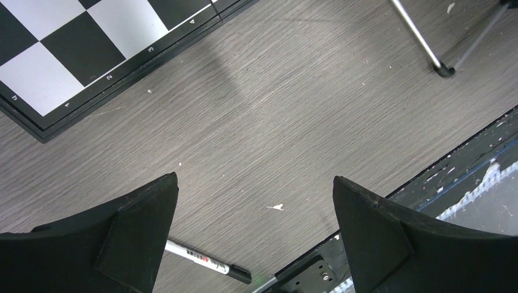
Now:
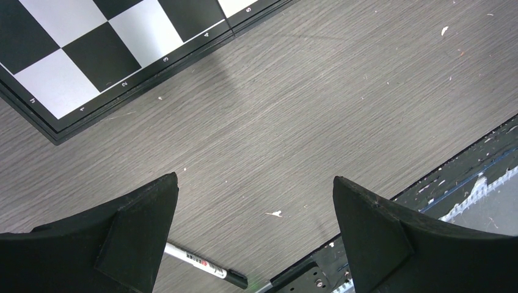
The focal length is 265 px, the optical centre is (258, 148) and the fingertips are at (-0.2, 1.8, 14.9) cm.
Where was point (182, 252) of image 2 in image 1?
[182, 248]
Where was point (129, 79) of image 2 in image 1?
[113, 72]
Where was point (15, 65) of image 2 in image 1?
out of view
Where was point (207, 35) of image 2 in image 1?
[194, 21]
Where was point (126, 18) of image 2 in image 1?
[106, 6]
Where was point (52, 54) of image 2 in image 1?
[30, 48]
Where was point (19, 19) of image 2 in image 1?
out of view
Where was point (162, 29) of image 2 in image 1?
[145, 17]
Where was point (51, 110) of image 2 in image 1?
[34, 107]
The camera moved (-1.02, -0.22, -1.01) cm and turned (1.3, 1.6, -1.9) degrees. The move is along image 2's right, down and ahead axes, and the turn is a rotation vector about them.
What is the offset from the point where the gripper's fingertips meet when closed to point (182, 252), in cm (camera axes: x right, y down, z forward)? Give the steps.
Match in image 1: (182, 248)
Lens distortion: small
Corrected for the turn = (182, 248) rotated by (-1.3, -1.6, 1.9) degrees = (170, 253)
Shift in x = 170 - 182 = -12 px
Pixels from centre = 170 - 258 = -88 px
Depth = (focal length × move right - pixels from centre × move ahead) / shift = (265 × (-1.02) - (-88) × (-1.01)) / (-12) = (-270.3 - 88.88) / (-12) = -359.18 / (-12) = 29.9 cm
Right of the camera = (x - centre x) × depth / focal length = (182 - 258) × 29.9 / 265 = -8.6 cm
Down from the camera = (y - centre y) × depth / focal length = (252 - 148) × 29.9 / 265 = 11.7 cm
Offset = (right, down, depth) - fingertips = (-8.6, 11.7, 29.9) - (-0.2, 1.8, 14.9) = (-8.4, 9.9, 15.0) cm
Between the fingers? no
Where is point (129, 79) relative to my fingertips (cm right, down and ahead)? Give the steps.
Match in image 1: (113, 72)
Lens distortion: small
Corrected for the turn = (113, 72) rotated by (-1.3, -1.6, 1.9) degrees = (107, 72)
Shift in x = 107 - 129 = -22 px
Pixels from centre = 107 - 258 = -151 px
Depth = (focal length × move right - pixels from centre × move ahead) / shift = (265 × (-1.02) - (-151) × (-1.01)) / (-22) = (-270.3 - 152.51) / (-22) = -422.81 / (-22) = 19.2 cm
Right of the camera ≈ -9.5 cm
Down from the camera ≈ -5.0 cm
Offset = (right, down, depth) - fingertips = (-9.5, -5.0, 19.2) - (-0.2, 1.8, 14.9) = (-9.3, -6.8, 4.3) cm
Between the fingers? no
